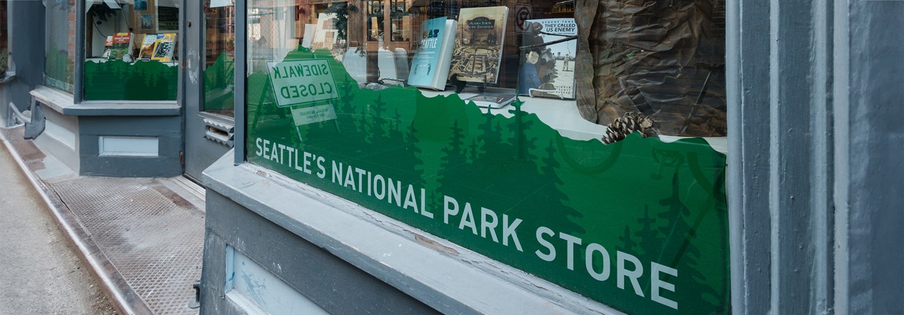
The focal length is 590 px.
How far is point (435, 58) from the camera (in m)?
1.95
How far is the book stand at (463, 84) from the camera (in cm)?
181.6
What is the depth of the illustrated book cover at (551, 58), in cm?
156.6
